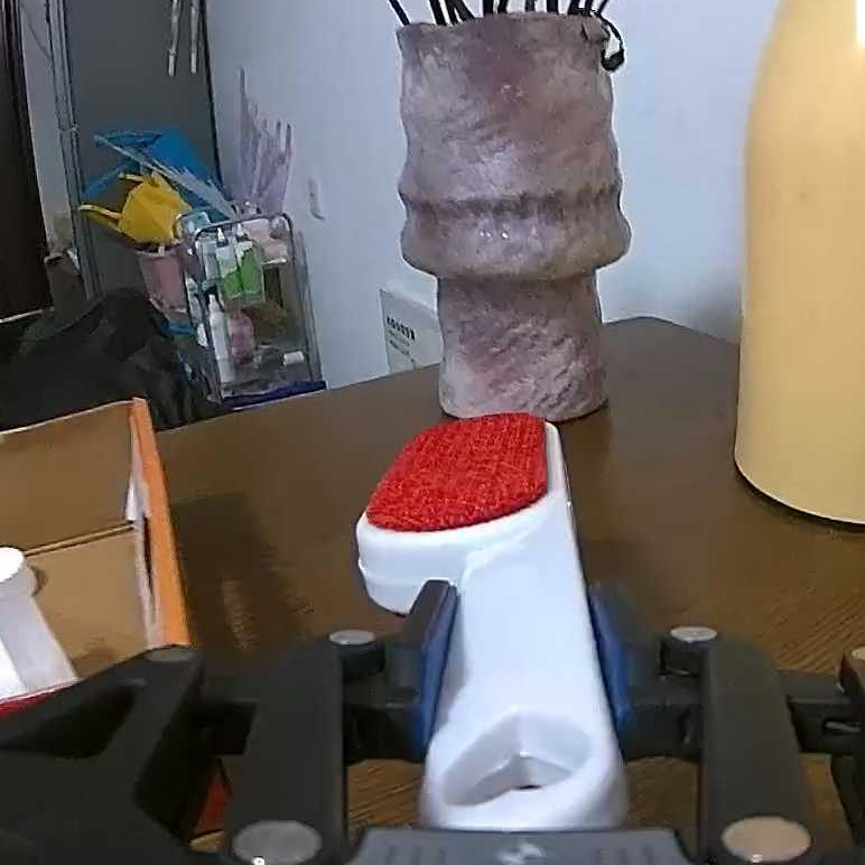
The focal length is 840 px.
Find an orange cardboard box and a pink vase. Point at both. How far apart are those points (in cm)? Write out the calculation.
Orange cardboard box: pixel (109, 614), depth ≈ 33.8 cm
Pink vase: pixel (513, 179), depth ≈ 44.1 cm
Difference in the image plane ≈ 28.2 cm
Depth difference = 44.1 - 33.8 = 10.3 cm
Straight-line distance = √(difference in the image plane² + depth difference²) = √(28.2² + 10.3²) = 30.0 cm
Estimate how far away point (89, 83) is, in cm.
244.8
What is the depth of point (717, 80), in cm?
67.8
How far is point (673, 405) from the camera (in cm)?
53.0
